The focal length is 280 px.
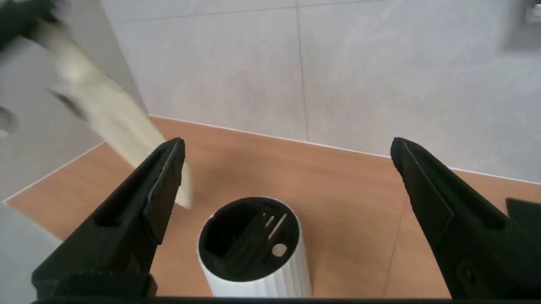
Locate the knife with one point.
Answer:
[118,127]

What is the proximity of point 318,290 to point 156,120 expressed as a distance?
97.0cm

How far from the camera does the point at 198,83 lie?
3.268 feet

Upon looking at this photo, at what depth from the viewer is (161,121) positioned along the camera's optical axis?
1203mm

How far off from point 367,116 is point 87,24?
99.8cm

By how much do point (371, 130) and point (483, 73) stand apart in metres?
0.27

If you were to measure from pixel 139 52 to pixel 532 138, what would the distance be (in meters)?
1.23

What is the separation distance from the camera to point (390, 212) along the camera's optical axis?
0.65 metres

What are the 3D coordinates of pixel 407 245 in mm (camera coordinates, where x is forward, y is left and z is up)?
(572, -289, -197)

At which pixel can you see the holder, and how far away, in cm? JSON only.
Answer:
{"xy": [252, 258], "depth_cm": 37.2}

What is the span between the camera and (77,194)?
0.90 m

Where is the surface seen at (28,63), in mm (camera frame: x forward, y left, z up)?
(854, 754, 276)

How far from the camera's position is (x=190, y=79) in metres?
1.01

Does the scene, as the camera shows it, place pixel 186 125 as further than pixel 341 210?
Yes

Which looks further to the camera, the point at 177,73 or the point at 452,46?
the point at 177,73

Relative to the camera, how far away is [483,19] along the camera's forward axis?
51.4 centimetres

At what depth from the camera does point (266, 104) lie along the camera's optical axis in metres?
0.89

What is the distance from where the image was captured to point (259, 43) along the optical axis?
2.563ft
